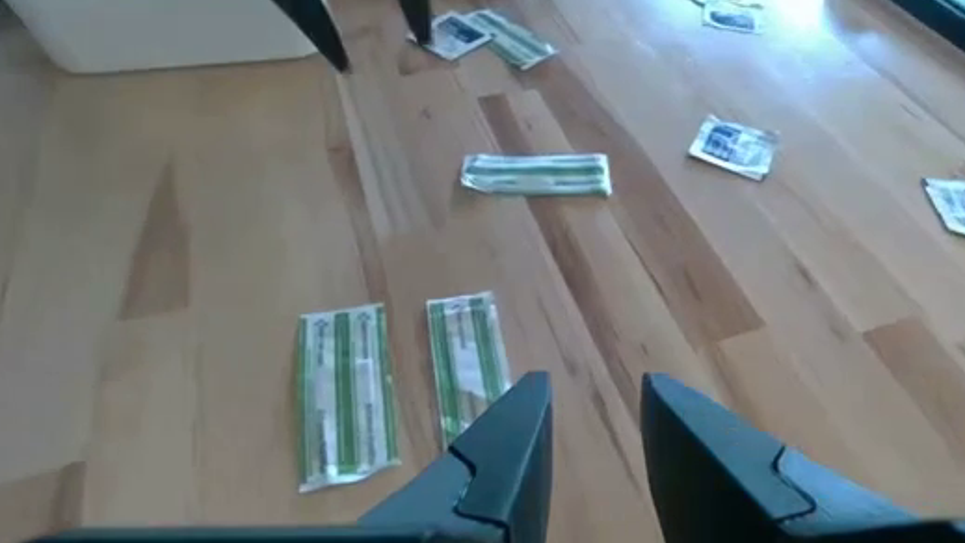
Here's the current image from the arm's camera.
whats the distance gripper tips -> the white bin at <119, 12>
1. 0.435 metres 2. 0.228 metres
1. 0.435 metres
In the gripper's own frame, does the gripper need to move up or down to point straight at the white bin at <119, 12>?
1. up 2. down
1. up
